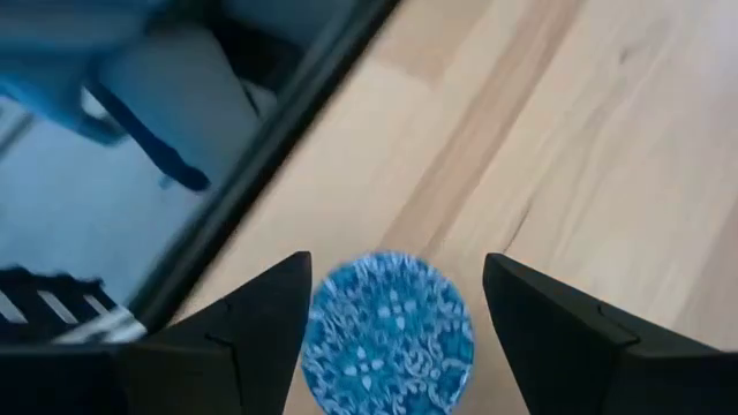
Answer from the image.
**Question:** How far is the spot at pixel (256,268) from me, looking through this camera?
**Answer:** About 192 mm from the camera.

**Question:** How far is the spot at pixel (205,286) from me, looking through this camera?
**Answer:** About 196 mm from the camera.

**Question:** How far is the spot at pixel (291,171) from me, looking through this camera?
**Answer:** About 207 mm from the camera.

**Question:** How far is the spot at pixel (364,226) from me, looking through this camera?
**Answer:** About 187 mm from the camera.

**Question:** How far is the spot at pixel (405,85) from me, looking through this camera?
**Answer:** About 208 mm from the camera.

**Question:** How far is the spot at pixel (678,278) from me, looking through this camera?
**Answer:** About 150 mm from the camera.

